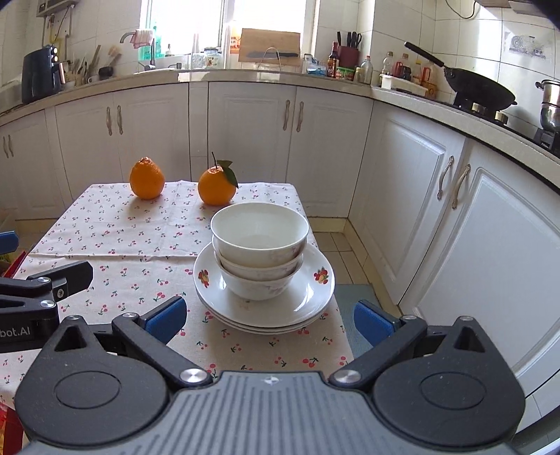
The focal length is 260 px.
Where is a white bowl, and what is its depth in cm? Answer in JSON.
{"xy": [255, 234], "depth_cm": 32.9}
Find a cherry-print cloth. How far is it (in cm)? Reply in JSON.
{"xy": [140, 248], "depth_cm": 41.2}
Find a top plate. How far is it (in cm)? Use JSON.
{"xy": [310, 289], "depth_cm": 35.3}
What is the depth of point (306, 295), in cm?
34.5
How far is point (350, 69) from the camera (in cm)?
121.0
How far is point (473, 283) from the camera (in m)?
0.547
